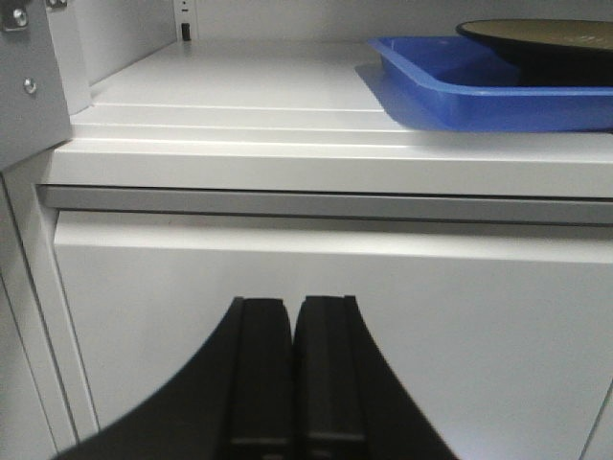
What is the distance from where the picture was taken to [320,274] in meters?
0.32

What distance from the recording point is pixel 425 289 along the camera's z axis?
1.051 ft

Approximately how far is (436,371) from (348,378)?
0.30 metres

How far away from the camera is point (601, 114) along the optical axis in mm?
286

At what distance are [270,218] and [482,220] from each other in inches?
5.32

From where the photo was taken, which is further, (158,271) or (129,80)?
(129,80)

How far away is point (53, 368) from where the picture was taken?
14.48 inches

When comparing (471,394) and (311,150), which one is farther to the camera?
(471,394)

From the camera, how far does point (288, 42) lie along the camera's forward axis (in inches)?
26.48

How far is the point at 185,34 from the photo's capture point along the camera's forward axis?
705 mm

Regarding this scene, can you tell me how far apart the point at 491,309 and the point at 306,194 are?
15.3 cm

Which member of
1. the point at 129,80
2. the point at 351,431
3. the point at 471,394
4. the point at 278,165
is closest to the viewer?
the point at 351,431

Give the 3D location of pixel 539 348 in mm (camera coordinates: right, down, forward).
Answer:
(174, 99, 340)

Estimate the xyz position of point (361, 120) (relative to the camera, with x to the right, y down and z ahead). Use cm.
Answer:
(4.6, -6.2, 32.9)

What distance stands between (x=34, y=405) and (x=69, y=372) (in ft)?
0.16

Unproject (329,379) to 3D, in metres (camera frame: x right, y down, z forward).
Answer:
(0.006, 0.029, 0.081)

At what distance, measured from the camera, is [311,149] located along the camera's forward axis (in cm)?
28.8

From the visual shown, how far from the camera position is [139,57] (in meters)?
0.55

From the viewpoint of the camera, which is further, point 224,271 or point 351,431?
point 224,271

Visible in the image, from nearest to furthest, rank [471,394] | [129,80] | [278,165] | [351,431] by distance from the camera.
1. [351,431]
2. [278,165]
3. [471,394]
4. [129,80]

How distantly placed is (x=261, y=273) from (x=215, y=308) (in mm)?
46

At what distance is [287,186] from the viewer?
0.951ft

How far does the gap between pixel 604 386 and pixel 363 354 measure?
1.171 feet
